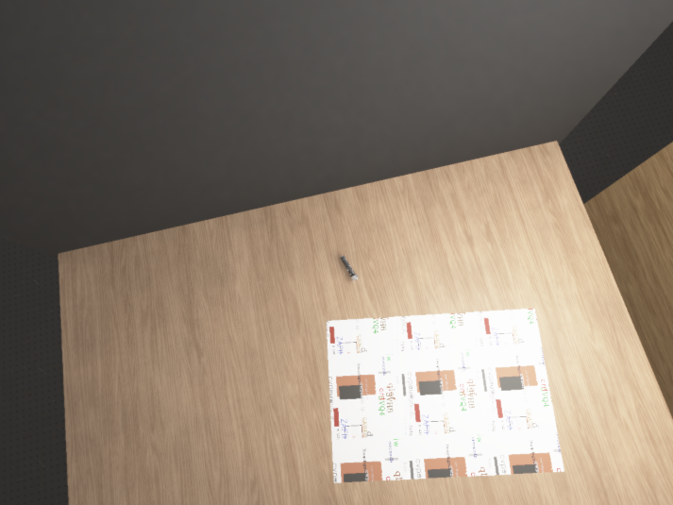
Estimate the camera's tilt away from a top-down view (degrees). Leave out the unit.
16

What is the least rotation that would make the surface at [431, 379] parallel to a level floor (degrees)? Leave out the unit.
0

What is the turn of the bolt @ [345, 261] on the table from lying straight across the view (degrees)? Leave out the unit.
60

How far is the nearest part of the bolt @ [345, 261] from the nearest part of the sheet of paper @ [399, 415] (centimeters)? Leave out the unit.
5

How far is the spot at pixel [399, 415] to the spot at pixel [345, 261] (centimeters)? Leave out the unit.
22

